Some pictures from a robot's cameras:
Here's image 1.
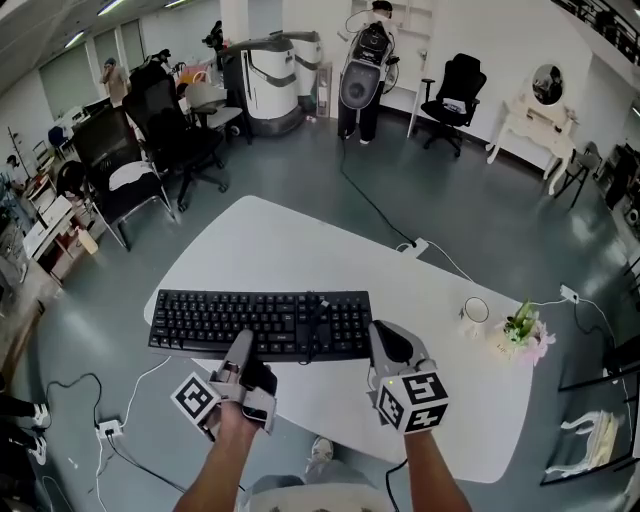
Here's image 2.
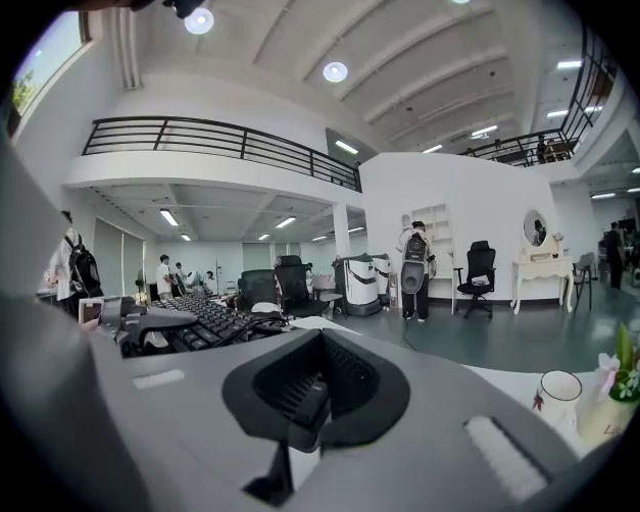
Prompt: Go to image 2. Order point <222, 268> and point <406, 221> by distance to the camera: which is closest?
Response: Point <406, 221>.

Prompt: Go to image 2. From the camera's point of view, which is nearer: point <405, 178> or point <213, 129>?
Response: Point <213, 129>.

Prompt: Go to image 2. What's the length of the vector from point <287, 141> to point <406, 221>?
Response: Roughly 9.7 feet.

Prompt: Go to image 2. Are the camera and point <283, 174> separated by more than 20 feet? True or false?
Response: False.

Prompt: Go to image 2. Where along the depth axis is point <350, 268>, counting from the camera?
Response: Roughly 8.5 feet.

